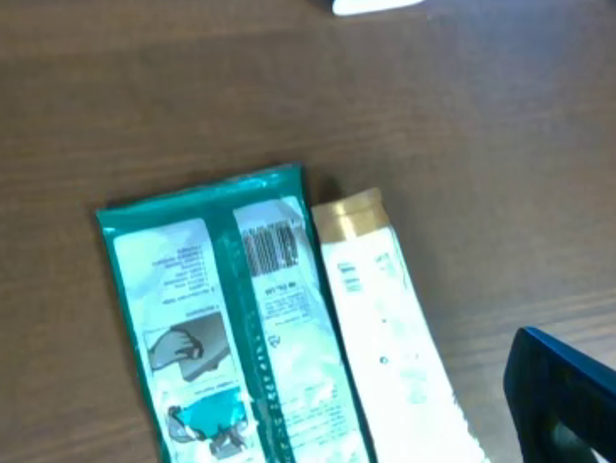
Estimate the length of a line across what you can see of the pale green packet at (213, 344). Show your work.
True size ≈ 12.8 cm
Edges: (139, 363), (327, 317)
Apparent size = √((327 - 139)² + (363 - 317)²) = 194 px
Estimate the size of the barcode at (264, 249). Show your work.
True size ≈ 3.5 cm
Edges: (247, 254), (296, 242)
Apparent size = √((296 - 247)² + (254 - 242)²) = 50 px
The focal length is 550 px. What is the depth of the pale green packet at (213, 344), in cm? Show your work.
Depth = focal length · true size / apparent size = 550 · 12.8 / 194 = 36.3 cm
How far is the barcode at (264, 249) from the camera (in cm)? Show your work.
Depth = focal length · true size / apparent size = 550 · 3.5 / 50 = 38.5 cm
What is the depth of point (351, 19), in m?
0.427
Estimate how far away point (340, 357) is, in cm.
37.2
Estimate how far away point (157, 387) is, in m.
0.340
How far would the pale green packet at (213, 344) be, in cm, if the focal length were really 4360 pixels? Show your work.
Depth = focal length · true size / apparent size = 4360 · 12.8 / 194 = 287.7 cm
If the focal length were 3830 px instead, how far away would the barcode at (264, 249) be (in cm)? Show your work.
Depth = focal length · true size / apparent size = 3830 · 3.5 / 50 = 268.1 cm
